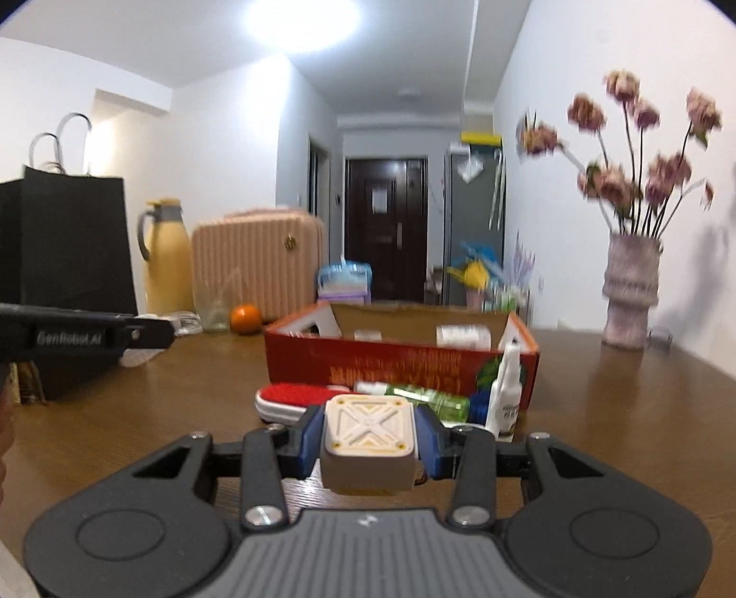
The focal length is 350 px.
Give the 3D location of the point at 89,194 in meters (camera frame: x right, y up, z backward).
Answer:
(-0.456, 0.184, -0.426)

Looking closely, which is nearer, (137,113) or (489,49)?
(489,49)

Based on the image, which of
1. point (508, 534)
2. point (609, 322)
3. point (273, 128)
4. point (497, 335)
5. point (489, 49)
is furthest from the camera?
point (273, 128)

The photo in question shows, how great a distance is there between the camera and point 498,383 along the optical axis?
0.939 ft

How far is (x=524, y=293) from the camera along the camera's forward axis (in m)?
2.10

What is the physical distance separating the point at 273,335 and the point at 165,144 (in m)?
3.65

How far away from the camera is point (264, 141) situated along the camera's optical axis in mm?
2800

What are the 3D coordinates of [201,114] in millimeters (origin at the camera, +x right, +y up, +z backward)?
(-1627, 1866, -2867)

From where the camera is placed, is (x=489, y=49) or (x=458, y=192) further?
(x=458, y=192)

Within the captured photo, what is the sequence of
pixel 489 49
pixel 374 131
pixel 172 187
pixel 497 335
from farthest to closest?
pixel 374 131, pixel 172 187, pixel 489 49, pixel 497 335

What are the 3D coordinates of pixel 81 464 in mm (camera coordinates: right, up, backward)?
(-268, -145, -217)

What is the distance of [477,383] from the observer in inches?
14.48

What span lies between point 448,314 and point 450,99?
4035mm

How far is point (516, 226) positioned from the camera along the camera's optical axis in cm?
252.2

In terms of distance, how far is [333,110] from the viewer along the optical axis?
421.9cm

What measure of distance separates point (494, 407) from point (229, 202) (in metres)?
3.13

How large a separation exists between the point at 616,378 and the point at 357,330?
1.490ft

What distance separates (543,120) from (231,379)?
2.10 m

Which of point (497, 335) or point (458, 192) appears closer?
point (497, 335)

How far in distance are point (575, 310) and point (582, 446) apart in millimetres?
1289

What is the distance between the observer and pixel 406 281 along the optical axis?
16.166 feet

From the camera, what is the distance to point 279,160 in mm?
2876

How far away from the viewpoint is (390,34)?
2.33m
